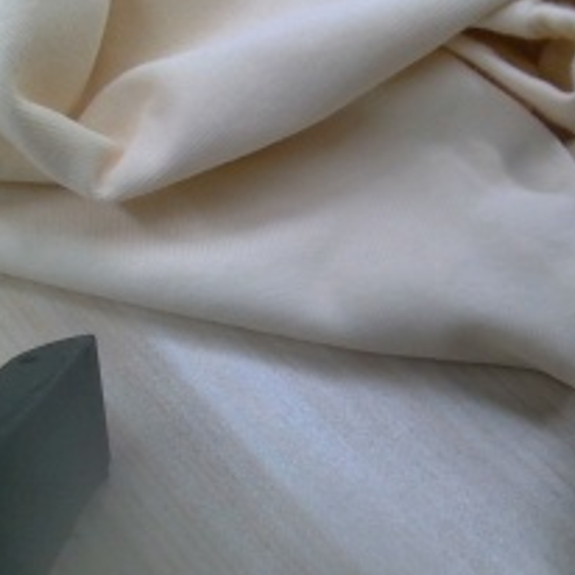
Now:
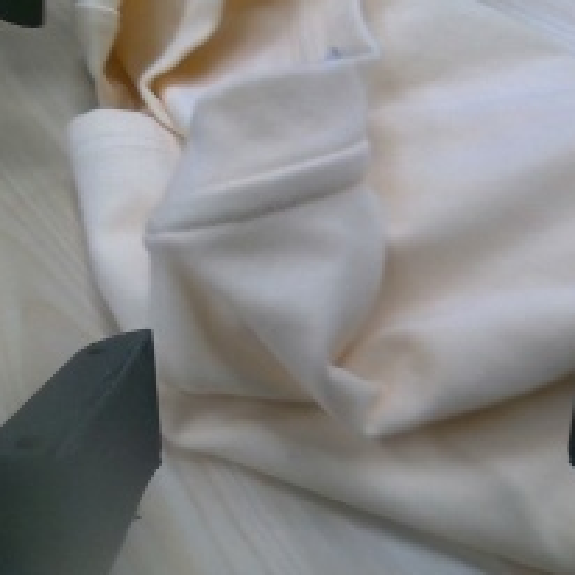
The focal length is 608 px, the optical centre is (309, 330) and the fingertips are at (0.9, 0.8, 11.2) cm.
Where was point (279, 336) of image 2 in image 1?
out of view
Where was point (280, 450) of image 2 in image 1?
[12, 240]
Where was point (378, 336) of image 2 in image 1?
[117, 83]
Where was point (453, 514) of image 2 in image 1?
[221, 293]
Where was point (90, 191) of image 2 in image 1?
out of view
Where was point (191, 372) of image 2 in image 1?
out of view
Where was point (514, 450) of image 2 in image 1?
[290, 210]
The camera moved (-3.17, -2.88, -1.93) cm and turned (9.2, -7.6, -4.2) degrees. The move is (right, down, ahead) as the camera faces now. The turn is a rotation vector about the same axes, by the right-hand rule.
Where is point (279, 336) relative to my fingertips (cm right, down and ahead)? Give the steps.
In image 1: out of view, so can't triangulate
Depth ≈ 12.0 cm
Right of the camera = (x - centre x) · depth / focal length = (279 - 309) · 12.0 / 608 = -0.6 cm
Down from the camera = (y - centre y) · depth / focal length = (336 - 330) · 12.0 / 608 = 0.1 cm
Offset = (right, down, depth) - fingertips = (-0.6, 0.1, 12.0) - (0.9, 0.8, 11.2) = (-1.5, -0.7, 0.8) cm
Between the fingers? maybe
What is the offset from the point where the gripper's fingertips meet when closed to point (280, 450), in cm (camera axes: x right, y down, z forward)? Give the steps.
In image 1: (12, 240)
Lens distortion: small
Corrected for the turn = (12, 240) rotated by (-9.2, 7.6, 4.2) degrees = (113, 323)
Parallax in x = 113 - 280 = -167 px
Pixels from centre = 113 - 309 = -196 px
Depth = (focal length · move right - pixels from centre · move ahead) / parallax = (608 · (-3.17) - (-196) · (-1.93)) / (-167) = (-1927.36 - 378.28) / (-167) = -2305.64 / (-167) = 13.8 cm
Right of the camera = (x - centre x) · depth / focal length = (280 - 309) · 13.8 / 608 = -0.7 cm
Down from the camera = (y - centre y) · depth / focal length = (450 - 330) · 13.8 / 608 = 2.7 cm
Offset = (right, down, depth) - fingertips = (-0.7, 2.7, 13.8) - (0.9, 0.8, 11.2) = (-1.6, 1.9, 2.6) cm
Between the fingers? no
